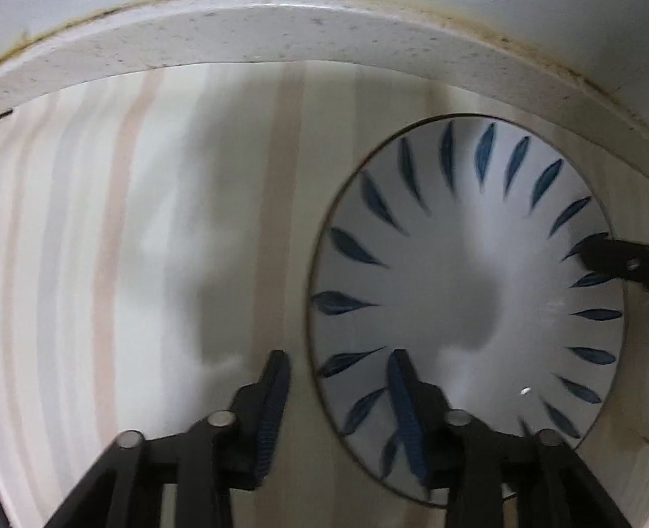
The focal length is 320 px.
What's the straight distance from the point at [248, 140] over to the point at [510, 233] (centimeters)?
around 14.5 centimeters
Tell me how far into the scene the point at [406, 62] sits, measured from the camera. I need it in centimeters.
around 15.6 centimeters
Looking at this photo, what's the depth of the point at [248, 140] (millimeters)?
around 145 millimeters
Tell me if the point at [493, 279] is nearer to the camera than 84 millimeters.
no
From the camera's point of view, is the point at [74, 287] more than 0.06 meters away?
yes
